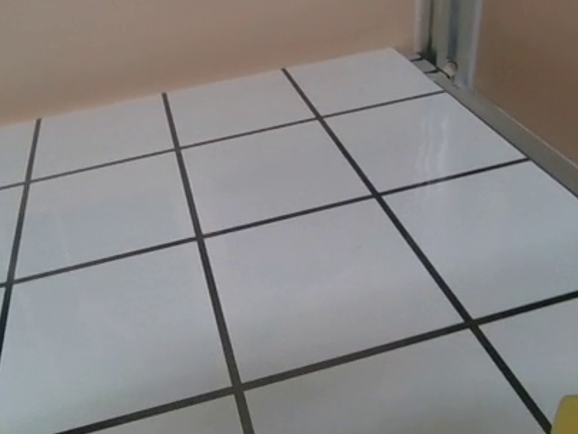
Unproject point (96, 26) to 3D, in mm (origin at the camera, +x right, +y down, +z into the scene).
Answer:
(-153, -151, 440)

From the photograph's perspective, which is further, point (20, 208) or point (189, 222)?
point (20, 208)

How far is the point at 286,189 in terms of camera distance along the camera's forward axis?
32.8 cm

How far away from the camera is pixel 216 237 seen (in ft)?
0.979

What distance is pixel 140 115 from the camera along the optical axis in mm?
423

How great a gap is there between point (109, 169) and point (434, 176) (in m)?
0.203

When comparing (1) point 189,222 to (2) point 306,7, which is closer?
(1) point 189,222

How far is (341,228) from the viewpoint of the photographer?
296mm

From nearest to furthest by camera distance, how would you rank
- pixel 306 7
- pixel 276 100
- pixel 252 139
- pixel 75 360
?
pixel 75 360, pixel 252 139, pixel 276 100, pixel 306 7

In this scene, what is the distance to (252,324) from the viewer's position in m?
0.247

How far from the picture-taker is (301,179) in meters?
0.335

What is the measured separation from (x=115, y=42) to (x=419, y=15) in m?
0.266

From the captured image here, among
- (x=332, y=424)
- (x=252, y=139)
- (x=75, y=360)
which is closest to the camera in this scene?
(x=332, y=424)

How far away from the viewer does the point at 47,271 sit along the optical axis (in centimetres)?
28.7

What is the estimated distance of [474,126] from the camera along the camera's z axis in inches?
14.48

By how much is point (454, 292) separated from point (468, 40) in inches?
12.12

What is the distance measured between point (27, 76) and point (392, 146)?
29.7cm

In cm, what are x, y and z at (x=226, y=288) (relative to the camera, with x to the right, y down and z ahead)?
(-3.0, 3.4, 26.7)

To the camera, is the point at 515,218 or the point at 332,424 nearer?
the point at 332,424

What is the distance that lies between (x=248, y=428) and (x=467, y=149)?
0.221 metres

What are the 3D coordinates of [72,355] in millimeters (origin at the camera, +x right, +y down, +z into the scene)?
(-94, 60, 240)

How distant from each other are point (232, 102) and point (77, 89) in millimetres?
137

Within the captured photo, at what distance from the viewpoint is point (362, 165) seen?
34.2 cm
